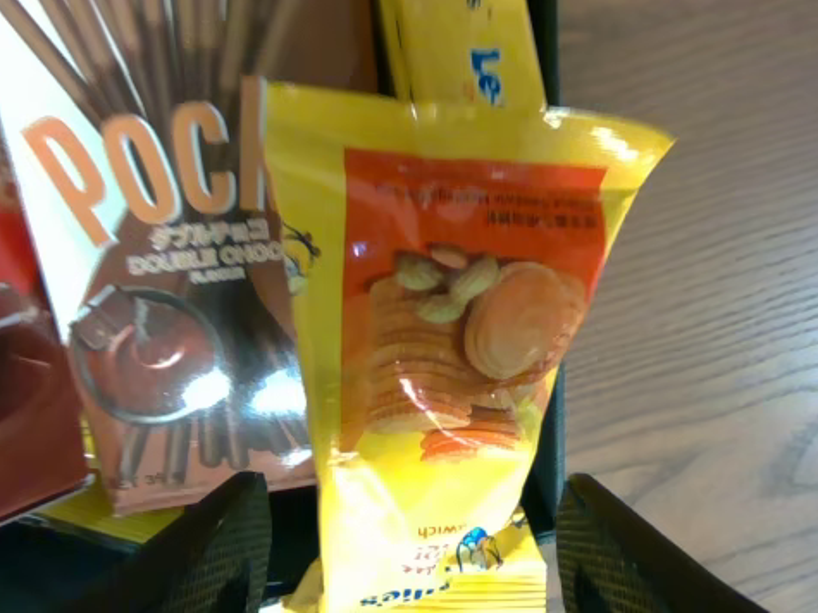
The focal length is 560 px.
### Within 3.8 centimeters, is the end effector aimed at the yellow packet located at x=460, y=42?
no

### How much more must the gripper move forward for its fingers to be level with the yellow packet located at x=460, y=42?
Around 4.6 centimeters forward.

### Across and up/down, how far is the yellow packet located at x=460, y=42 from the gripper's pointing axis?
It's 1.1 centimeters right and 7.0 centimeters up in the gripper's frame.

